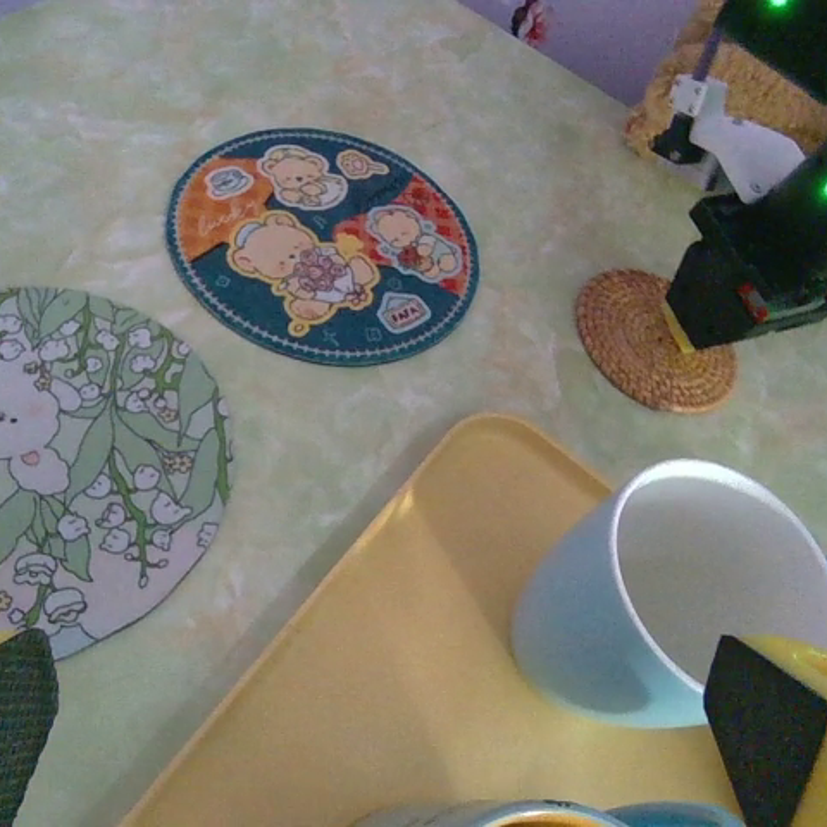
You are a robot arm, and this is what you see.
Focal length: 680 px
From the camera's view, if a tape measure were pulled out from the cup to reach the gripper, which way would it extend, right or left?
Left
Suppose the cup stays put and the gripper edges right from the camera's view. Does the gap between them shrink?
Yes
